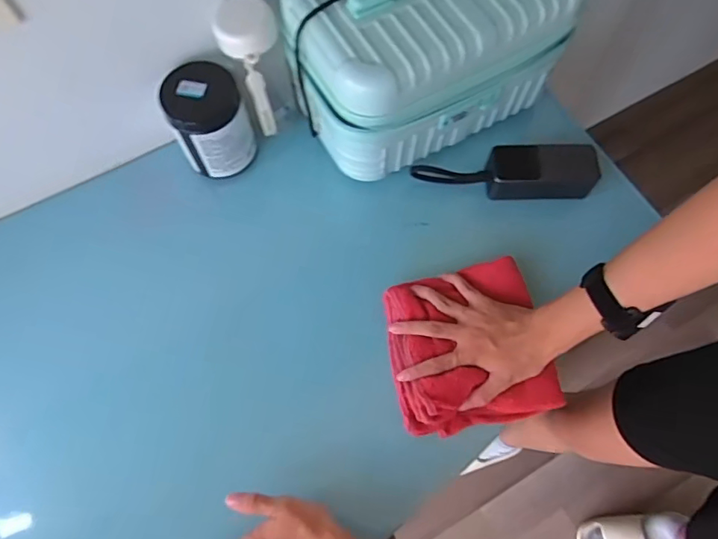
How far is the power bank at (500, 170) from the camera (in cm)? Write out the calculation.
Edge pixels: (410, 171), (600, 171)
Actual size ≈ 24.1 cm
Size in pixels = 600 − 410 = 190 px
Focal length ≈ 530 px
Depth = focal length × actual size ÷ size in pixels = 530 × 24.1 ÷ 190 = 67.2 cm
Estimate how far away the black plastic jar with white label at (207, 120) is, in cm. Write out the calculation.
Edge pixels: (185, 62), (231, 176)
Actual size ≈ 15.2 cm
Size in pixels = √((231 − 185)² + (176 − 62)²) = 123 px
Depth = focal length × actual size ÷ size in pixels = 530 × 15.2 ÷ 123 = 65.5 cm
